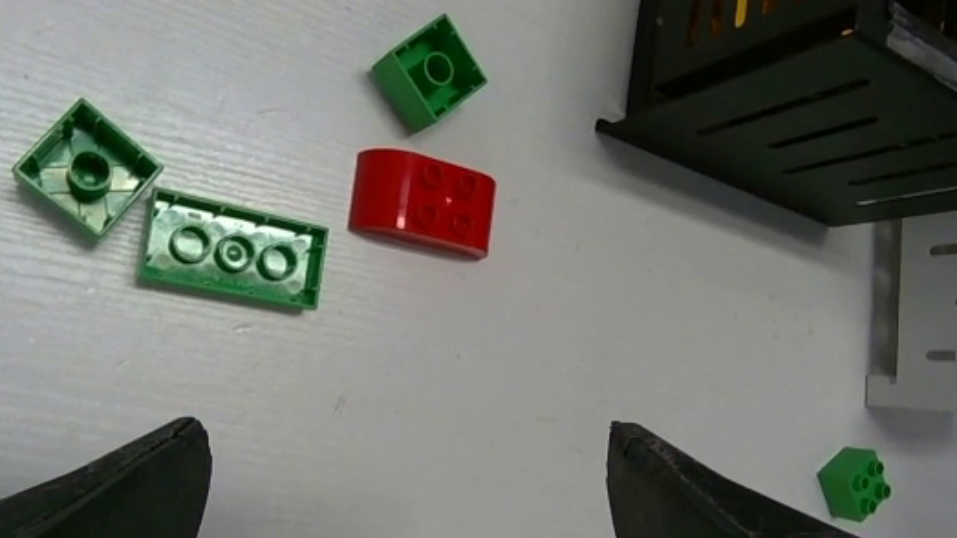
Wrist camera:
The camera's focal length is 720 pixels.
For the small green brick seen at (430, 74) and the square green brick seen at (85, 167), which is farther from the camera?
small green brick

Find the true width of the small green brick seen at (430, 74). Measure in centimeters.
3.7

